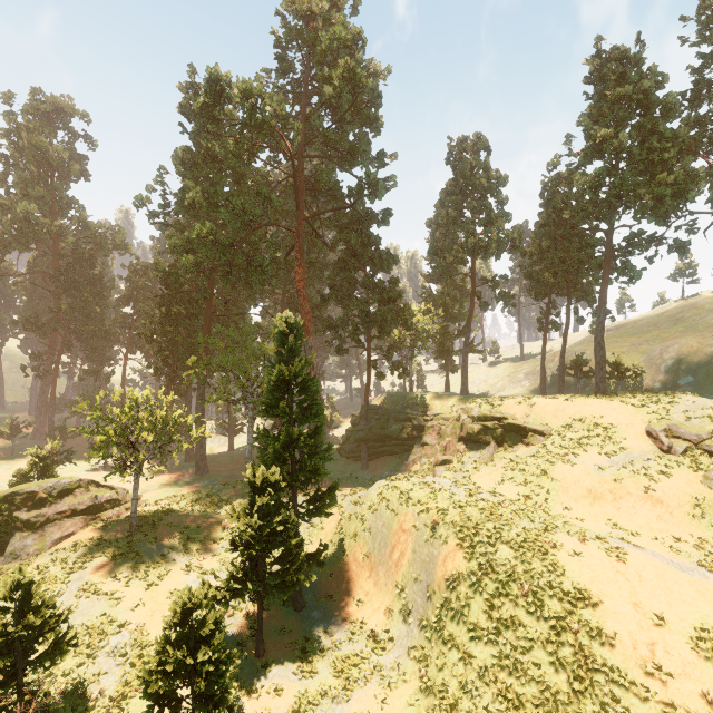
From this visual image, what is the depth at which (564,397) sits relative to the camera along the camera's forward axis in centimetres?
3006

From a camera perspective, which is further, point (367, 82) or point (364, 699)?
point (367, 82)

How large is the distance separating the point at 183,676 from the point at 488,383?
193ft

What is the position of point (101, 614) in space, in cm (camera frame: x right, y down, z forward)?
(-1300, 1317, 1820)

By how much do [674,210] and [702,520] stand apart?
2590 cm

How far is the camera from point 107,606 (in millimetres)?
18641

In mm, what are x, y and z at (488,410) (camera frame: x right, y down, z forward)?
(11619, 4755, 31375)

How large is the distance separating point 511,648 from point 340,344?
95.4ft

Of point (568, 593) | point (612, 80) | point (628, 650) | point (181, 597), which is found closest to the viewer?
point (181, 597)

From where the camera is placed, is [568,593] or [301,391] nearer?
[568,593]

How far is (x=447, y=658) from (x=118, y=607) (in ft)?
54.8

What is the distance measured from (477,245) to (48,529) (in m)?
45.4

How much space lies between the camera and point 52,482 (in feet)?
85.6

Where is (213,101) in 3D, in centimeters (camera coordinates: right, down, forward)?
(-1160, -2063, 2889)

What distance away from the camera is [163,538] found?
2439cm

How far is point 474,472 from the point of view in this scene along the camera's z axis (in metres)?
27.9

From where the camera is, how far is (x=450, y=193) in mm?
40562

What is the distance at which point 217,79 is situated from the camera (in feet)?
90.6

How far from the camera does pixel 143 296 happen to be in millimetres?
56219

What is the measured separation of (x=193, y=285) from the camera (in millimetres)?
41312

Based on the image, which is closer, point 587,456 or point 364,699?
point 364,699

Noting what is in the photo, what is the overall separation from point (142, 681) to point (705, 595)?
20759 mm

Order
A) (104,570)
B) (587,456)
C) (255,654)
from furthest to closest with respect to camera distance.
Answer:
(587,456) > (104,570) > (255,654)
